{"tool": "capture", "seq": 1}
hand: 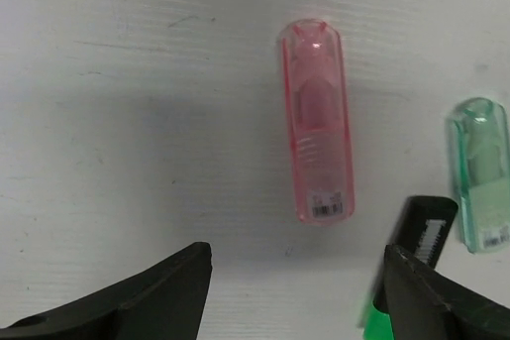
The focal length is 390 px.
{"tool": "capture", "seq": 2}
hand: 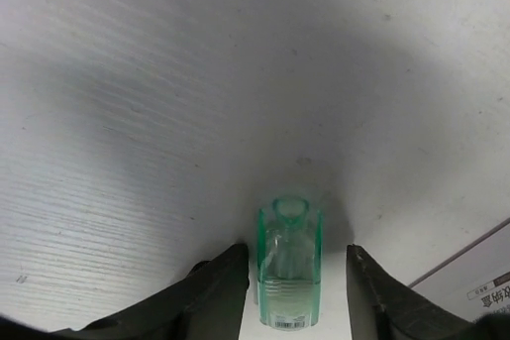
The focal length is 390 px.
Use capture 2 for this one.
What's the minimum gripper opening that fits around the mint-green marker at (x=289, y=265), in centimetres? Looks like 2.3 centimetres.
